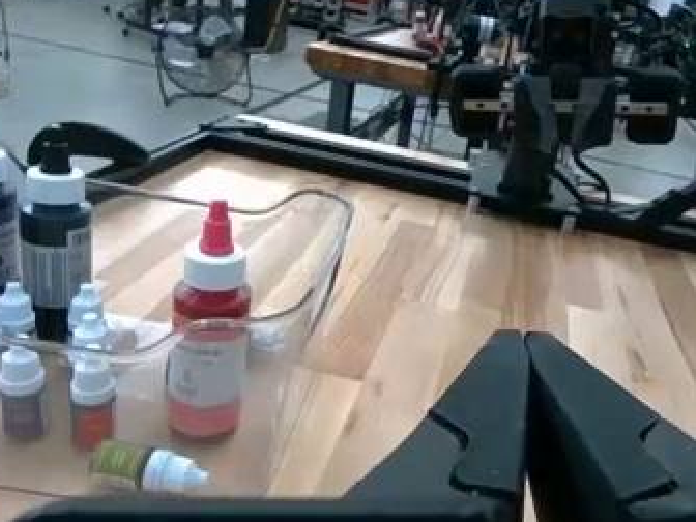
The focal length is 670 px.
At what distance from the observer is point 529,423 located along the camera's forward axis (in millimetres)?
79

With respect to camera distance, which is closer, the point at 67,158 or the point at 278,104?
the point at 67,158

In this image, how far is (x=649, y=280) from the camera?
0.608 meters

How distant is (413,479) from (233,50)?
4.409 m

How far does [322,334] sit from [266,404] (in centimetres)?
12.2

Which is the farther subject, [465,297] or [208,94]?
[208,94]

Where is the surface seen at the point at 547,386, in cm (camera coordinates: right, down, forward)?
(2.5, 1.6, 8.1)

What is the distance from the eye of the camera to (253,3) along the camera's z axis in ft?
13.373

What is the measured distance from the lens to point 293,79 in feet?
13.137

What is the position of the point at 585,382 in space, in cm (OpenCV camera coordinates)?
(2.9, 1.5, 8.0)

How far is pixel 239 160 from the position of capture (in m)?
0.790

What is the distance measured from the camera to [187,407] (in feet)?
1.109

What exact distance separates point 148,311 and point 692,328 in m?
0.425

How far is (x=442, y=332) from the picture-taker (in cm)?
48.2

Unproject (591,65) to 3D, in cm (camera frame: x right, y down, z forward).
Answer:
(20.0, -16.2, 52.4)

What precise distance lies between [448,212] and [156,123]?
2.809 m

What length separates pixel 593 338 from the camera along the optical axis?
494 mm

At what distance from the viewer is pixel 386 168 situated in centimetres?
78.1

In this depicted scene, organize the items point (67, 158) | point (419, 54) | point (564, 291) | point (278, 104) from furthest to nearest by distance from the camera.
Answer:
point (278, 104)
point (419, 54)
point (564, 291)
point (67, 158)

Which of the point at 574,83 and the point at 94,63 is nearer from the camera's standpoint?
the point at 574,83

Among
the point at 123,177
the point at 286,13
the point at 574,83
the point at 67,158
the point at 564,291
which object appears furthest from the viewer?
the point at 286,13

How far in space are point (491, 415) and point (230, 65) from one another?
4.291 m
